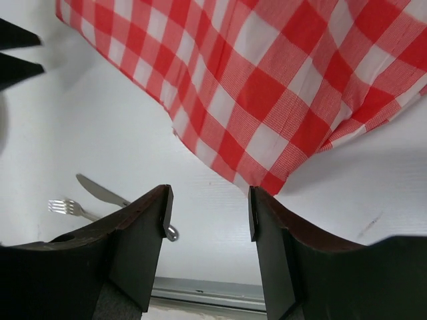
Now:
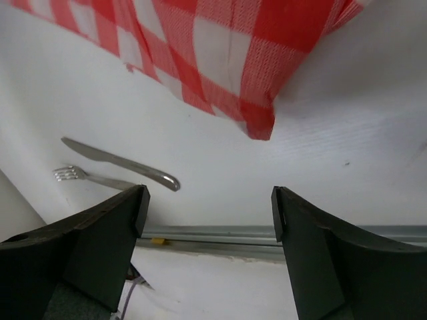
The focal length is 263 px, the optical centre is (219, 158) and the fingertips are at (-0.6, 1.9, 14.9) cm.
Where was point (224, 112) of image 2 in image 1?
[245, 179]
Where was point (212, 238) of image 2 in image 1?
[185, 296]
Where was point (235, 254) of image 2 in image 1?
[206, 312]
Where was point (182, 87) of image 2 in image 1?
[216, 157]
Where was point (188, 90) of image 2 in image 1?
[221, 160]
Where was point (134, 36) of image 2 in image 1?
[188, 115]
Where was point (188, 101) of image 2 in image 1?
[214, 168]
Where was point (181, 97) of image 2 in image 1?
[210, 164]
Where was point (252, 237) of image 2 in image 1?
[223, 297]
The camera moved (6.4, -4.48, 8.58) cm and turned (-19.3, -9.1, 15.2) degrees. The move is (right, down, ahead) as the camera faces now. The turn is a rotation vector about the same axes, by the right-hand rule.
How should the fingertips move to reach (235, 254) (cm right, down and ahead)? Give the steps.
Same point in image 1: (206, 312)
Lens distortion: small
With the camera's turn undone = (206, 312) rotated by (19.3, 9.1, -15.2) degrees = (272, 205)
Disparity in y = 205 - 254 = -49 px
Pixels from centre = 205 - 158 = 47 px
Depth = (focal length · move down - pixels from centre · move ahead) / disparity = (263 · (-4.48) - 47 · 8.58) / (-49) = (-1178.24 - 403.26) / (-49) = -1581.5 / (-49) = 32.3 cm
Right of the camera ≈ 2.0 cm
Down from the camera ≈ 11.9 cm
Offset = (right, down, depth) - fingertips = (2.0, 11.9, 32.3) - (-0.6, 1.9, 14.9) = (2.6, 10.0, 17.4) cm
If I closed now, would that point be between the fingertips? no
